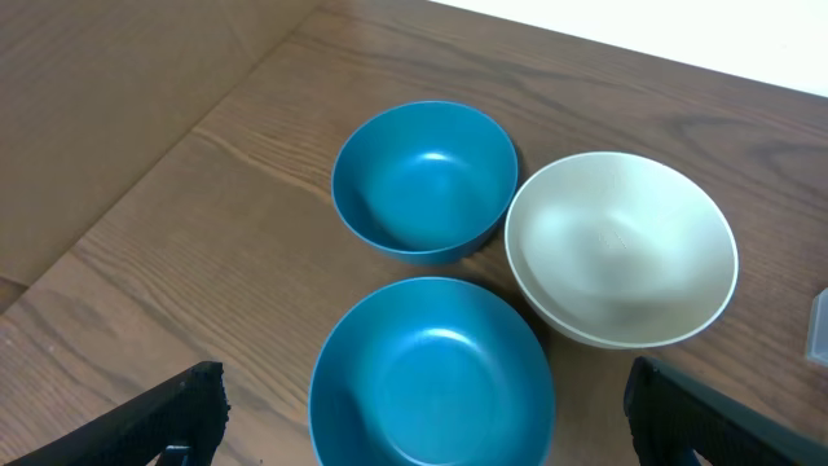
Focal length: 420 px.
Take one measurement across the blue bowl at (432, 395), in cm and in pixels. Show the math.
Actual span ≈ 16.9 cm
Opposite edges: (315, 371), (549, 371)
Span in the image = 549 − 315 = 234 px
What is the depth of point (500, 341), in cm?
33.2
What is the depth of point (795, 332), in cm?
33.3
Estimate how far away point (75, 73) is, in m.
0.412
